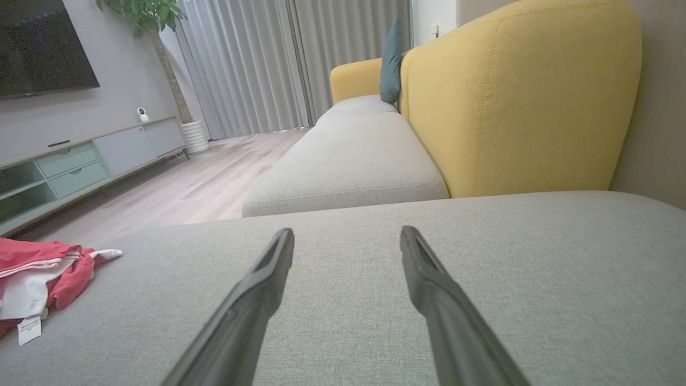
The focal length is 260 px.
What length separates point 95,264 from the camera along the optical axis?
45.7 centimetres

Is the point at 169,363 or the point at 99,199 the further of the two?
the point at 99,199

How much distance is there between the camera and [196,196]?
1.860 m

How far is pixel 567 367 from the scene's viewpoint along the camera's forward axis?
0.641 ft

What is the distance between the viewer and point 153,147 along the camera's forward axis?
2550 millimetres

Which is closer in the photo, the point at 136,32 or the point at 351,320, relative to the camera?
the point at 351,320

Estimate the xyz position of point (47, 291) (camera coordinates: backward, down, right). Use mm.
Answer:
(-356, 110, -424)

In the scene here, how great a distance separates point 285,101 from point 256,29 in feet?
3.020

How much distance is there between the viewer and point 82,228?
168.2cm

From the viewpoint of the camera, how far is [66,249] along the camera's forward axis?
41.2cm

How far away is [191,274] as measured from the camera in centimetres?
37.4

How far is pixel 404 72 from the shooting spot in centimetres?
155.2

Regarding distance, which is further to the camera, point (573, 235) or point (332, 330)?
point (573, 235)

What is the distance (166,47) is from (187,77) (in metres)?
0.452

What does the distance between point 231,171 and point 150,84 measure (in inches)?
71.11

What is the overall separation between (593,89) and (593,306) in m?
0.435

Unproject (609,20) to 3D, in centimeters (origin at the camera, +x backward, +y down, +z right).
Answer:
(-41.0, -32.9, 44.8)

